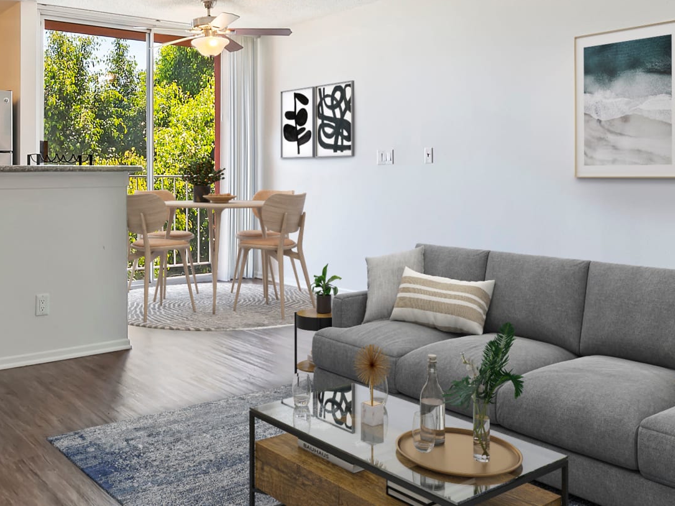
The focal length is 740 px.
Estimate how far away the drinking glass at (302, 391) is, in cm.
235.0
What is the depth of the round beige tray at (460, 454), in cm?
191.8
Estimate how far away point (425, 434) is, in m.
1.996
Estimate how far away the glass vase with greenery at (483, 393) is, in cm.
191.9
